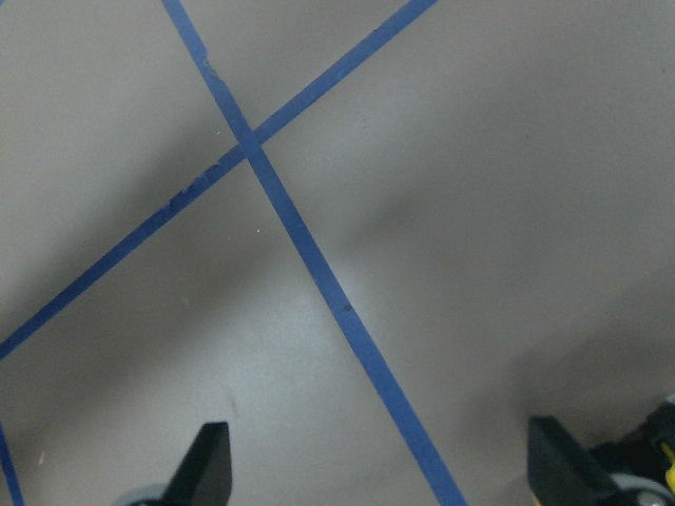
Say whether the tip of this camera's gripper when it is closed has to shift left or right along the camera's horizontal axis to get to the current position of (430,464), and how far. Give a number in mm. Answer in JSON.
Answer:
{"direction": "right", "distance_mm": 25}

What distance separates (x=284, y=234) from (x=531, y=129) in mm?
120

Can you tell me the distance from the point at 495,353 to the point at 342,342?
0.066 metres

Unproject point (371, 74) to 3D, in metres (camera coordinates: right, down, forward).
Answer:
(0.015, -0.085, 0.231)

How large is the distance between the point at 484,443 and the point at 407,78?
0.160 m

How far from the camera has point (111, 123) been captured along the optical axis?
0.971 ft

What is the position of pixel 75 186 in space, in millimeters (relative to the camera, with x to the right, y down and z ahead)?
(-163, -43, 302)

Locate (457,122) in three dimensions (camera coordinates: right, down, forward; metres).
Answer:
(0.051, -0.057, 0.212)

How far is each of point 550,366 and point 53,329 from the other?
0.901ft

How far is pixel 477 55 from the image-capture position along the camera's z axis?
0.695 ft

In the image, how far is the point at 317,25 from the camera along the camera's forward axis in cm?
24.6

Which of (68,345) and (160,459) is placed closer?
(160,459)

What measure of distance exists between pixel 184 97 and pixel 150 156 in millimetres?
39

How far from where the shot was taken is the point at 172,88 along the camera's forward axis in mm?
280

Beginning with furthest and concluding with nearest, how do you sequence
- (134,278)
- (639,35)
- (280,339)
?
(134,278)
(280,339)
(639,35)

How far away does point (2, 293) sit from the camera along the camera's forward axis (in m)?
0.317

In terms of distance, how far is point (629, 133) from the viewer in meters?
0.185

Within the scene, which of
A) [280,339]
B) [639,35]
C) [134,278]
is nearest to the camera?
[639,35]

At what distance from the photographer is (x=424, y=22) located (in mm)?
224

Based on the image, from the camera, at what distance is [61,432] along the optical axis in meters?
0.281

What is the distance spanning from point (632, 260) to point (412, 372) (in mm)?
94

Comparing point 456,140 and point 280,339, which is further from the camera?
point 280,339

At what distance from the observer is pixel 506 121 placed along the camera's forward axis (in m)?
0.204

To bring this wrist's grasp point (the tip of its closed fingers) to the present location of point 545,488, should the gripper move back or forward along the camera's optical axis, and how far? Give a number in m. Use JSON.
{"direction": "back", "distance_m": 0.027}

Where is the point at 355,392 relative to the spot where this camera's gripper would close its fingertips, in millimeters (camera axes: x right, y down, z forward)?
(-5, 3, 54)

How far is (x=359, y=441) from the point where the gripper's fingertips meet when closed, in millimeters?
56

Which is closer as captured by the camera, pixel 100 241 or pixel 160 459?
pixel 160 459
